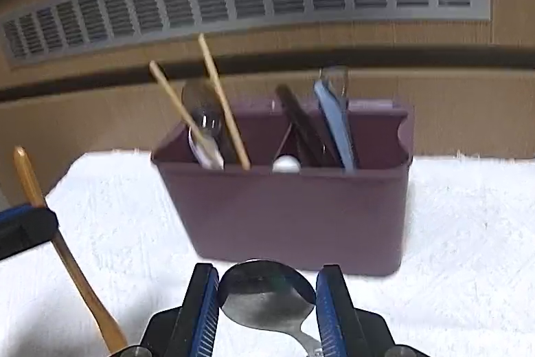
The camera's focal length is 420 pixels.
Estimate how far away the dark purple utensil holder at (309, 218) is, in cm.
29.7
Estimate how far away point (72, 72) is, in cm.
48.7
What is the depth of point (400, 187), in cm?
25.9
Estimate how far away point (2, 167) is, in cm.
66.0
